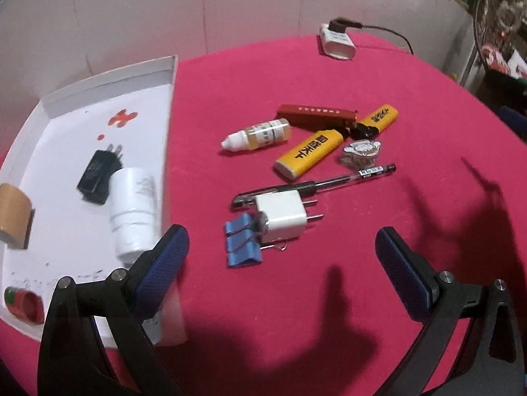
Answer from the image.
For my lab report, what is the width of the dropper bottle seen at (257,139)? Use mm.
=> about 20 mm
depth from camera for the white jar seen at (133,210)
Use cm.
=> about 11.4 cm
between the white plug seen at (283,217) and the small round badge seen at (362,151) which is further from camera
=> the small round badge
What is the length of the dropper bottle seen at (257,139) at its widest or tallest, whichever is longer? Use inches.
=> about 2.4 in
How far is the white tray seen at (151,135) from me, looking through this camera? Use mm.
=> about 201 mm
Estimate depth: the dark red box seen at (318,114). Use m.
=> about 0.208 m
